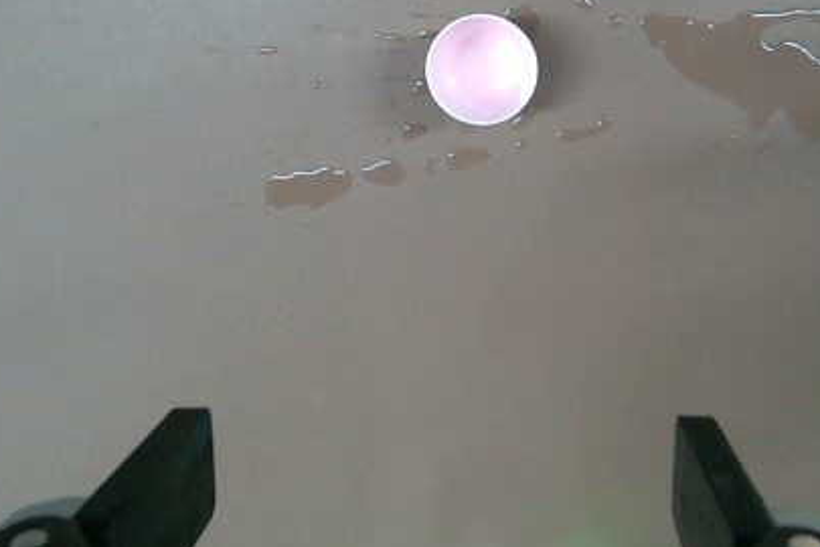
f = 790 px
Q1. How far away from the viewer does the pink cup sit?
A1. 591 mm.

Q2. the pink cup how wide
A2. 80 mm.

